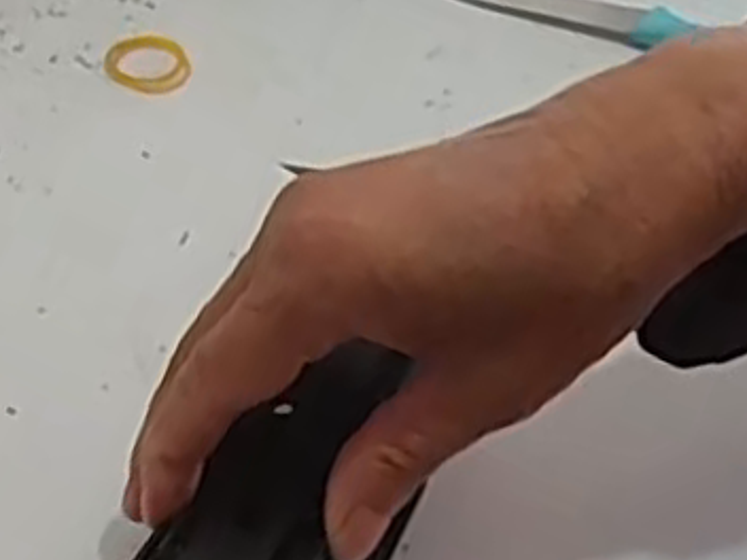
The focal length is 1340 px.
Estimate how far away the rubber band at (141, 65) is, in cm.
50.2
